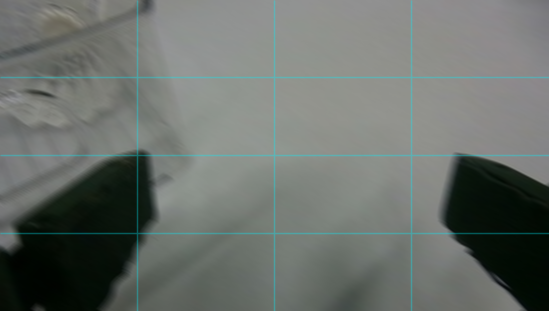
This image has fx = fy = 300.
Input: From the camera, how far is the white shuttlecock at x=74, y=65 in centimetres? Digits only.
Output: 17.7
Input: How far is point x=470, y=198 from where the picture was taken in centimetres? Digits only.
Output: 7.8
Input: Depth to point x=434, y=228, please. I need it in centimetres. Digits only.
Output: 13.2
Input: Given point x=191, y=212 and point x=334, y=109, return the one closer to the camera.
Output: point x=191, y=212
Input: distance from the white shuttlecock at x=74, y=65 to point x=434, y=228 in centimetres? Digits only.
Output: 21.7
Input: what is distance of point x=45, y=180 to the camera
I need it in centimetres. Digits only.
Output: 13.0
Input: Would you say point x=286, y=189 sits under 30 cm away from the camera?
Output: Yes.
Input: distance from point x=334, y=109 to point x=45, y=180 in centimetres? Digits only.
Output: 14.7
